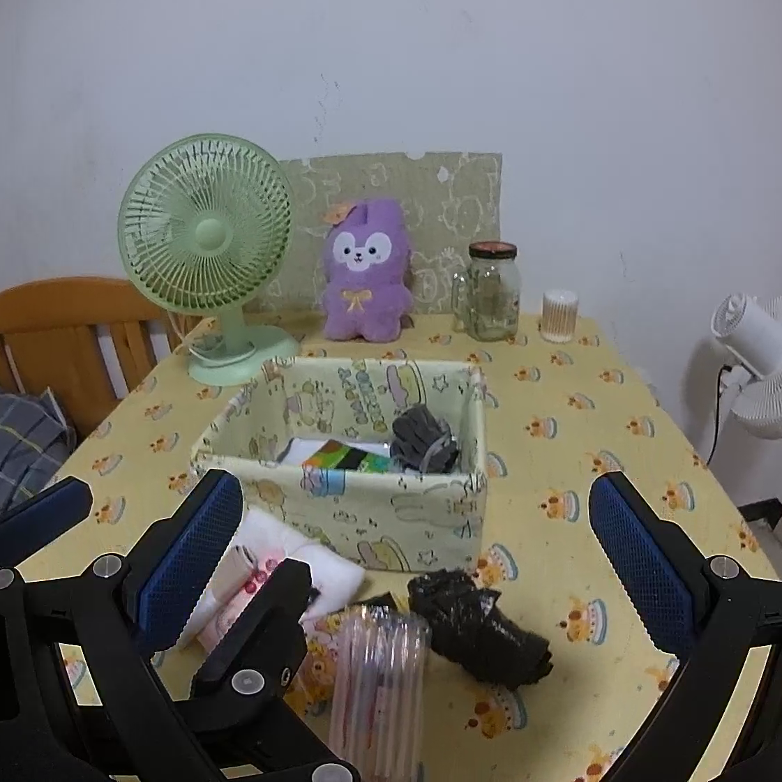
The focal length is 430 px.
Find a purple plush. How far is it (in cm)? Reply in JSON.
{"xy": [366, 280], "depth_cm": 62.1}
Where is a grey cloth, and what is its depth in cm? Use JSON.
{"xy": [422, 437], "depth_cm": 35.3}
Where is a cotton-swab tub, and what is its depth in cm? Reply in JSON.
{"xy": [559, 315], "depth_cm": 62.0}
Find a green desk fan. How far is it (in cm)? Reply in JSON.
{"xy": [209, 245], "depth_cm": 42.0}
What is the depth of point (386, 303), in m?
0.629
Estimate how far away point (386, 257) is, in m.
0.623
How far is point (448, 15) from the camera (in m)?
0.530
